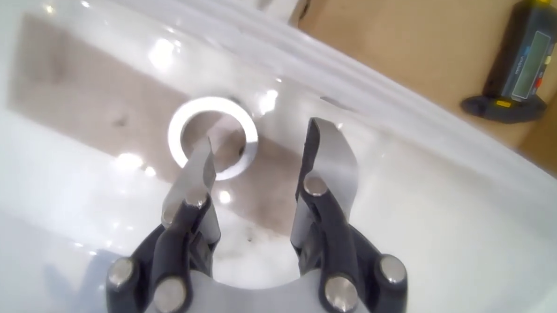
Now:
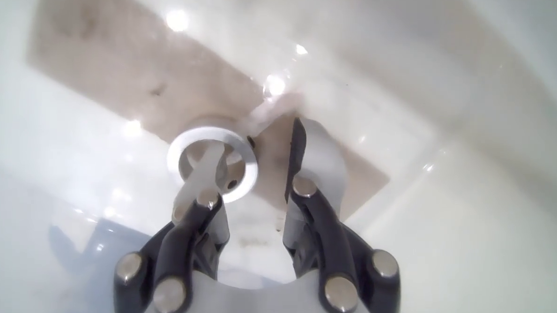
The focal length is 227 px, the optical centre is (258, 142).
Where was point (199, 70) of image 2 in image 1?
[159, 101]
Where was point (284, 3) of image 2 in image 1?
[224, 39]
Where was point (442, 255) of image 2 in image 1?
[414, 246]
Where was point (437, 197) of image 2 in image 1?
[394, 191]
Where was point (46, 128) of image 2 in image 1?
[28, 164]
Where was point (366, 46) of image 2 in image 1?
[300, 66]
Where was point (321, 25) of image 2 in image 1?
[259, 53]
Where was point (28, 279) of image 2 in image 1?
[23, 312]
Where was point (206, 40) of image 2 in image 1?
[161, 75]
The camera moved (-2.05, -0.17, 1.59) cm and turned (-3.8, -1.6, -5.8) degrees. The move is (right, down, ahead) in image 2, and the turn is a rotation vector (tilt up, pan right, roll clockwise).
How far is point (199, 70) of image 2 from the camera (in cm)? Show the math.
Same point in image 1: (159, 101)
Lens distortion: small
Without the rotation = (159, 101) rotated by (3.8, 1.6, 5.8) degrees = (170, 76)
Parallax in x = 170 - 199 = -29 px
Pixels from centre = 170 - 258 = -88 px
Depth = (focal length * move right - pixels from centre * move ahead) / parallax = (227 * (-2.05) - (-88) * 1.59) / (-29) = (-465.35 - (-139.92)) / (-29) = -325.43 / (-29) = 11.2 cm
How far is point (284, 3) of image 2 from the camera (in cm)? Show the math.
Same point in image 1: (224, 39)
Lens distortion: small
Without the rotation = (224, 39) rotated by (3.8, 1.6, 5.8) degrees = (241, 18)
Parallax in x = 241 - 284 = -43 px
Pixels from centre = 241 - 258 = -17 px
Depth = (focal length * move right - pixels from centre * move ahead) / parallax = (227 * (-2.05) - (-17) * 1.59) / (-43) = (-465.35 - (-27.03)) / (-43) = -438.32 / (-43) = 10.2 cm
